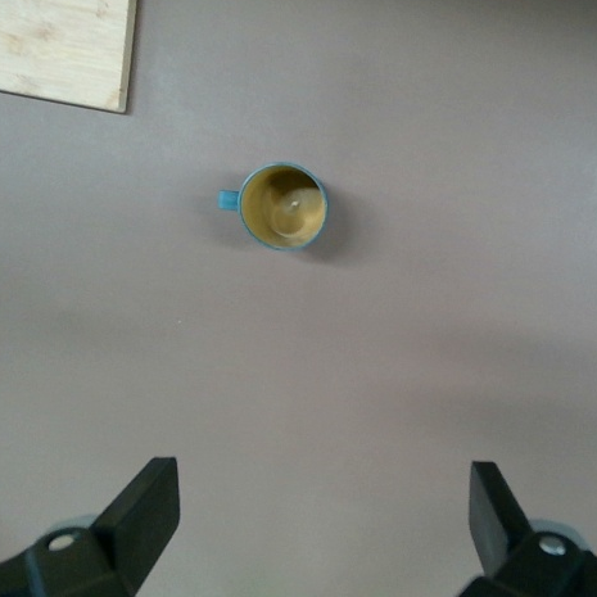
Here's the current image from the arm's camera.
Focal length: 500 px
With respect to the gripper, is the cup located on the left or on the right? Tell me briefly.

The cup? left.

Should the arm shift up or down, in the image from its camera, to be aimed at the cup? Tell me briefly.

Shift up, then it points at the cup.

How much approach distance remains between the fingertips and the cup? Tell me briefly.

Something like 0.40 m.

